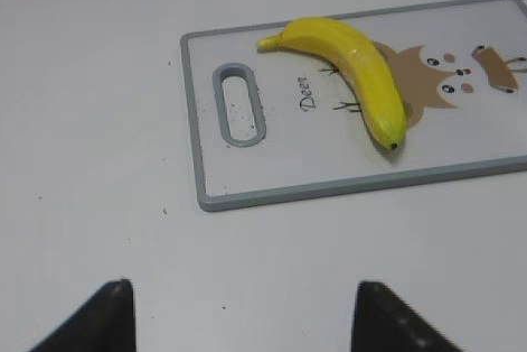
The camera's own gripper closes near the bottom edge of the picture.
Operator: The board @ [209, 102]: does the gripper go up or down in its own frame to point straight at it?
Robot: down
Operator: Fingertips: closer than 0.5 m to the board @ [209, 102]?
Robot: yes
